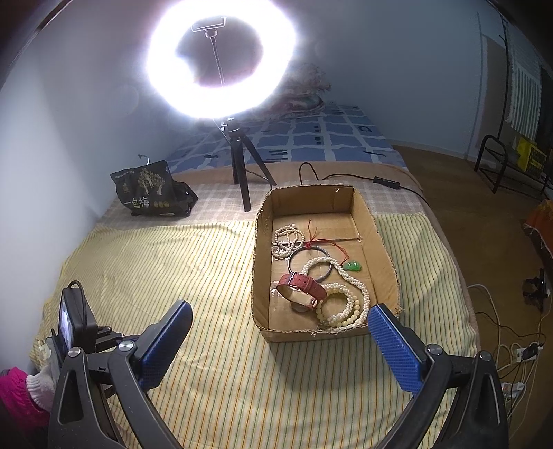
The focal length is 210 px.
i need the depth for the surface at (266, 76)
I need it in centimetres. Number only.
29.7
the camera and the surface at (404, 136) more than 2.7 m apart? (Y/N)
N
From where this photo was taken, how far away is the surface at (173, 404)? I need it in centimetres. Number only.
19.8
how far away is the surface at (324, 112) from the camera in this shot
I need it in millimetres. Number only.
1093
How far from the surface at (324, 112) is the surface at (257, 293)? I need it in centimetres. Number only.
122.1
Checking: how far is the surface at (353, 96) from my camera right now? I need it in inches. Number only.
49.2
